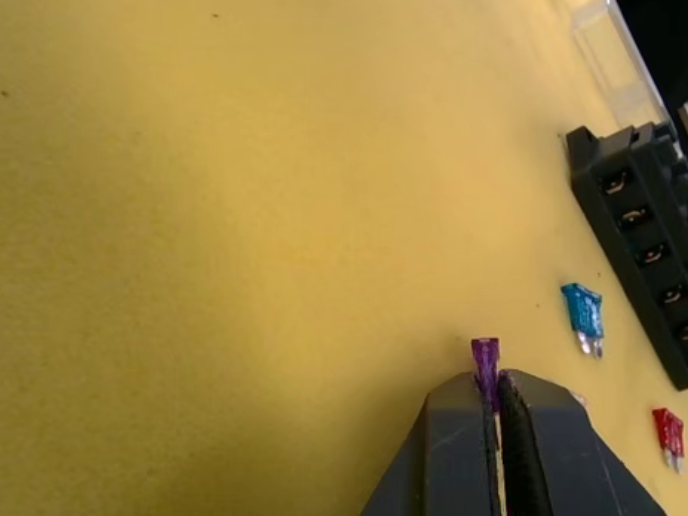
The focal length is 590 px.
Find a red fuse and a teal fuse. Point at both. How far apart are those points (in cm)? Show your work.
Red fuse: at (666, 423), depth ≈ 19.1 cm
Teal fuse: at (584, 304), depth ≈ 16.4 cm
Difference in the image plane ≈ 5.0 cm
Depth difference = 19.1 - 16.4 = 2.7 cm
Distance = √(difference in the image plane² + depth difference²) = √(5.0² + 2.7²) = 5.7 cm
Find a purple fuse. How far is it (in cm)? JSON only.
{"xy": [485, 349], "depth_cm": 10.5}
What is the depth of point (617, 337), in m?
0.19
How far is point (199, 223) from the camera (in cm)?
8.1
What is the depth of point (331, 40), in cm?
12.0
